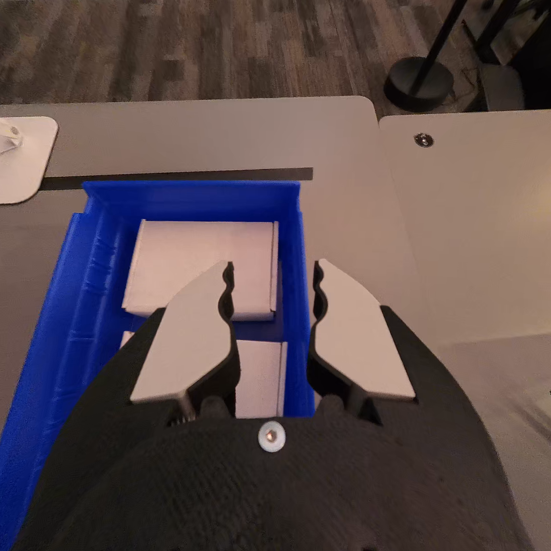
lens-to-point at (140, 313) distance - 24.1 centimeters.
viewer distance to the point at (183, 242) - 25.7 centimeters.
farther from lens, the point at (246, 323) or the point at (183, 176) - The point at (183, 176).
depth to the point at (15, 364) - 26.6 centimeters.
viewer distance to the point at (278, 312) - 28.6 centimeters.
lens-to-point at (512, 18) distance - 165.0 centimeters.
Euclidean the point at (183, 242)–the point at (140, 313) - 8.6 centimeters.
